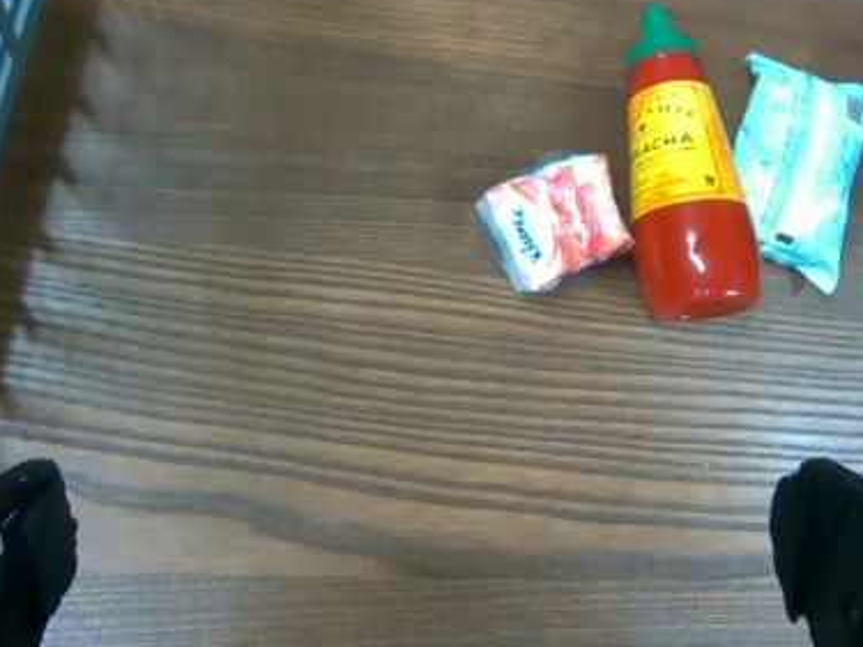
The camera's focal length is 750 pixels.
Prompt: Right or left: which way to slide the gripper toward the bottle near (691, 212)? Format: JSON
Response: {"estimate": "right"}

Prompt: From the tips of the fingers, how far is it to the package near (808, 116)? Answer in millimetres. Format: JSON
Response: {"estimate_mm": 397}

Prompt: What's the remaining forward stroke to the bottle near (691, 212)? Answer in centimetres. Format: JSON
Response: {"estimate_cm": 26.2}

